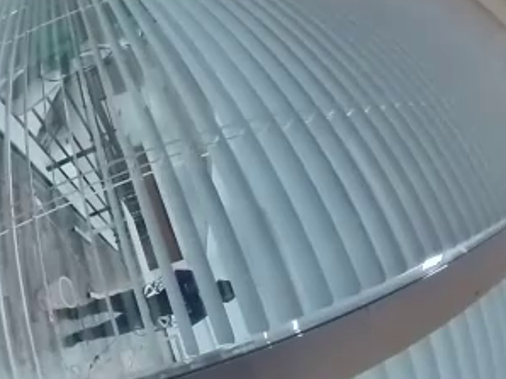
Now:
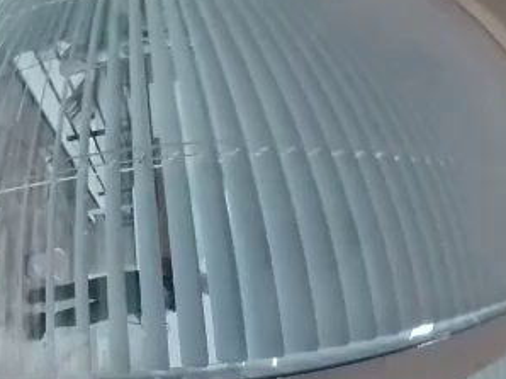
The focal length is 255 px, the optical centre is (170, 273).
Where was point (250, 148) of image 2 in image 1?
[228, 135]
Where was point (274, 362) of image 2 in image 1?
[294, 325]
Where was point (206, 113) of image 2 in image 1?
[178, 111]
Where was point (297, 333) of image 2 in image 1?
[311, 294]
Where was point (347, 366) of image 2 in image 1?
[362, 313]
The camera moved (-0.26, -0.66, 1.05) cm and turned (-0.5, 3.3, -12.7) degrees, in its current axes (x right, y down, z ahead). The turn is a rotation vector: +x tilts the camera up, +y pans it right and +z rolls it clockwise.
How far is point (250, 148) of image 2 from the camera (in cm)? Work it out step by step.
Same point in image 1: (228, 135)
Lens distortion: too large to triangulate
Depth by eye ≈ 16.3 cm
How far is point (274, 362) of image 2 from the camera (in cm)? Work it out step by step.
Same point in image 1: (294, 325)
Lens distortion: too large to triangulate
Depth by eye ≈ 12.6 cm
